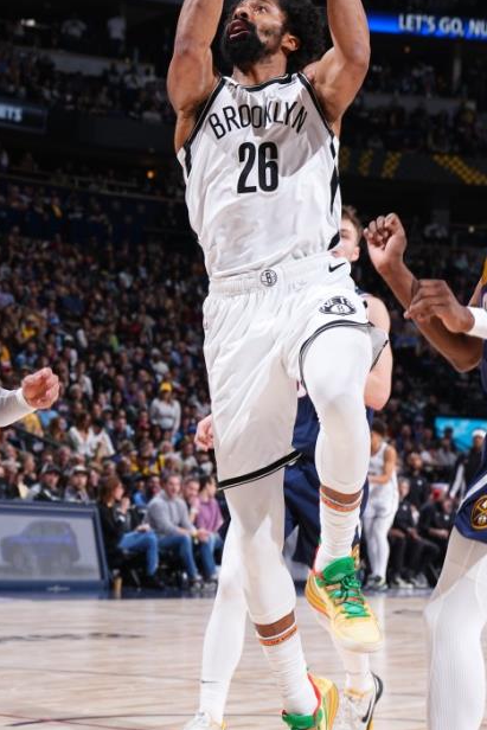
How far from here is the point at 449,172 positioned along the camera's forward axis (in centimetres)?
3324

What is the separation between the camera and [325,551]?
418cm

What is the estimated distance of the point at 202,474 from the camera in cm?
1687

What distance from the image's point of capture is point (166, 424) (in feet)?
64.4

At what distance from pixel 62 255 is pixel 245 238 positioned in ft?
73.2

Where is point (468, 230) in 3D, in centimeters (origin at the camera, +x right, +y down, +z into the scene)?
(614, -366, 3528)

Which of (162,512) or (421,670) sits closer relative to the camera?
(421,670)

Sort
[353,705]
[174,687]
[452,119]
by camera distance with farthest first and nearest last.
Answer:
[452,119] > [174,687] > [353,705]

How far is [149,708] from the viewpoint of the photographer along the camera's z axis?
19.6ft

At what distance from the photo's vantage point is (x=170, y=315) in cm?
2555

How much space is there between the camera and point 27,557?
43.0 ft

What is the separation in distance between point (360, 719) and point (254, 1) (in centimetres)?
271

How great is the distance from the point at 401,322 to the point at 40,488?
52.8 ft

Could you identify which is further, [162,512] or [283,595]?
[162,512]

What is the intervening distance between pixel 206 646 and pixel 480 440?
9.32 m

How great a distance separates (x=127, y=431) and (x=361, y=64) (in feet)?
47.8

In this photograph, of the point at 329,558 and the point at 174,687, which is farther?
the point at 174,687

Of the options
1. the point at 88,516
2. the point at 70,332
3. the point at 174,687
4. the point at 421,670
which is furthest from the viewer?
the point at 70,332

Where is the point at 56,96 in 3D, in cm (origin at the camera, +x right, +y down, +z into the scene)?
(-445, -638, 3057)

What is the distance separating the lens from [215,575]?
15.1 metres

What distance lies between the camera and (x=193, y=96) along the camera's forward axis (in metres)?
4.26

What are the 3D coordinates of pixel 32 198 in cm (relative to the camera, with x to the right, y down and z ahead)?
(-474, -374, 2898)

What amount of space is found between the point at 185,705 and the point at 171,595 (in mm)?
7682
